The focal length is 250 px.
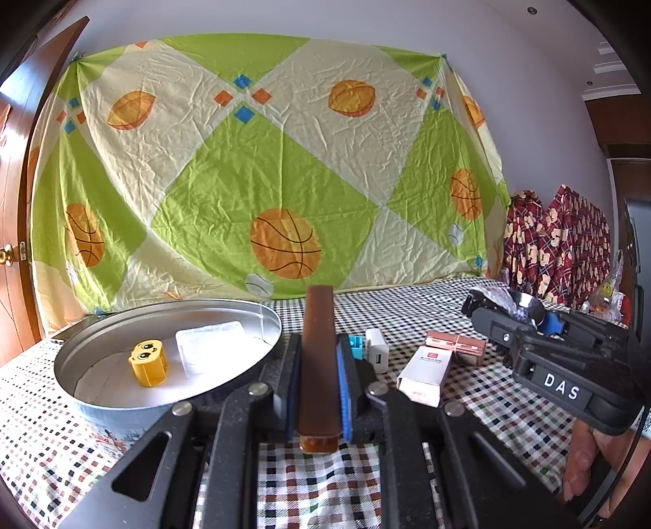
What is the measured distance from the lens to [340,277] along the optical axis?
1.947 feet

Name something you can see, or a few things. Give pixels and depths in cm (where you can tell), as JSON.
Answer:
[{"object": "basketball-print sheet", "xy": [265, 171], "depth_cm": 49.6}, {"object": "brown comb", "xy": [320, 358], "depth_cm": 10.6}, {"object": "white carton", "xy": [425, 374], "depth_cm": 20.6}, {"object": "checked desk", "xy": [427, 301], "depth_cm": 51.1}, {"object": "clear plastic packet", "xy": [212, 350]}, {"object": "pink box", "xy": [456, 346], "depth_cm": 24.1}]

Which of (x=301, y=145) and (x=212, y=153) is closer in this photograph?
(x=212, y=153)

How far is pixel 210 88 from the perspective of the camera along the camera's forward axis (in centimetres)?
42.1

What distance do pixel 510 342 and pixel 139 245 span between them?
25.43 inches

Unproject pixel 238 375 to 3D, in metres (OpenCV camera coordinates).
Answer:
(-0.053, 0.065, 0.152)

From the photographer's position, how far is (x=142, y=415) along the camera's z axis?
0.339 feet

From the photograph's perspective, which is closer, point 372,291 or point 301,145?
point 301,145

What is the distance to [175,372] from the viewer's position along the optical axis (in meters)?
0.250

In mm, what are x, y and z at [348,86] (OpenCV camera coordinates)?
(79, -498, 505)

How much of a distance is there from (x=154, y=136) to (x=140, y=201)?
0.510ft

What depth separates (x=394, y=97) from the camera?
0.540 meters

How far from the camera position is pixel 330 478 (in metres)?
0.125

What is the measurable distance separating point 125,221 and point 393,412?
0.627 meters

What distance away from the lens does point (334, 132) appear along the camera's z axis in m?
0.519

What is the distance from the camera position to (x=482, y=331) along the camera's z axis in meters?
0.146

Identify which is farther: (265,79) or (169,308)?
(265,79)

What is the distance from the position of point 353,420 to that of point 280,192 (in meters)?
0.510
